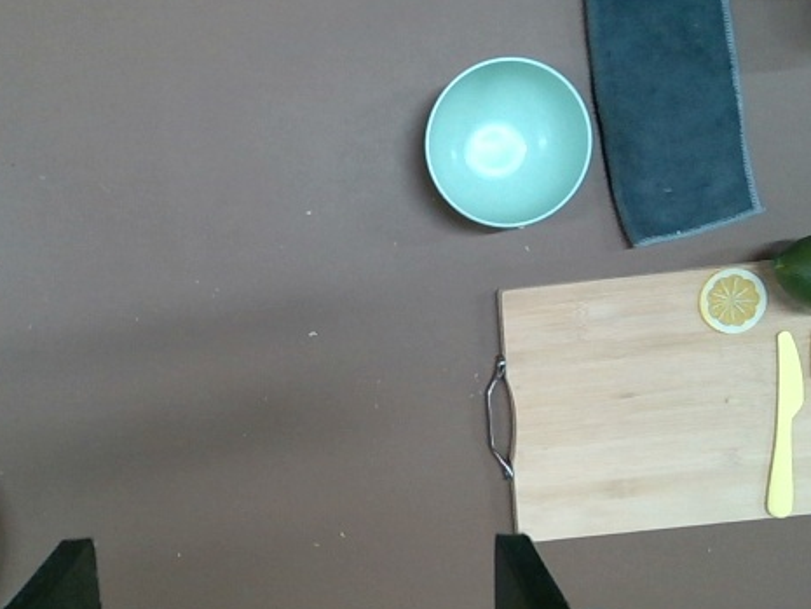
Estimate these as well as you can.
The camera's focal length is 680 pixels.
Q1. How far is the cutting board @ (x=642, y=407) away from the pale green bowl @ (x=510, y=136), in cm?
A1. About 27.1 cm apart.

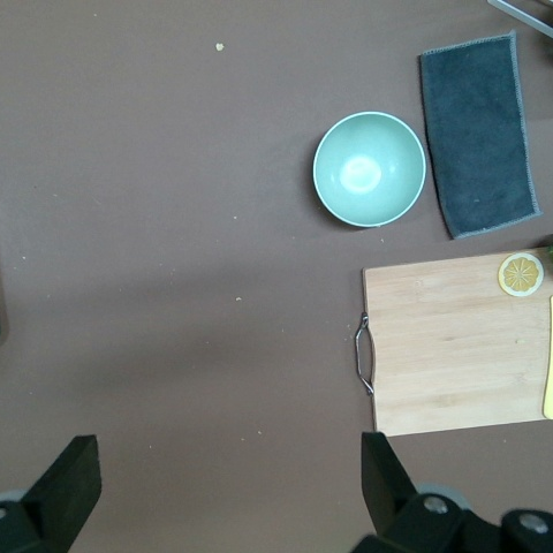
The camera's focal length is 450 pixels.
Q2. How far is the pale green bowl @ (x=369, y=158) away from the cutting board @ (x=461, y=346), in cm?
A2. About 28.0 cm apart.

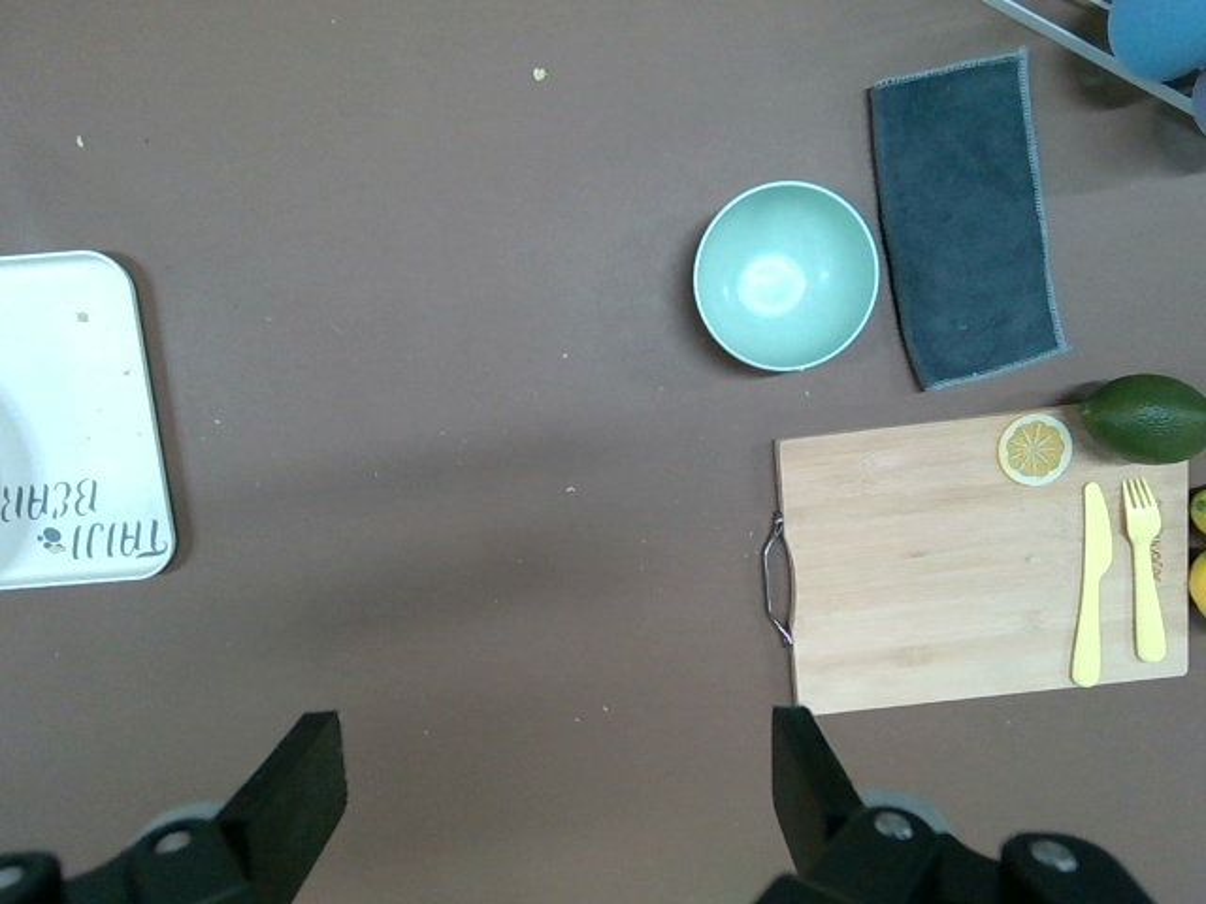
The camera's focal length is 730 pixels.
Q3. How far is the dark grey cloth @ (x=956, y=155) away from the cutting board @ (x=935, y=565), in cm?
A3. About 32.4 cm apart.

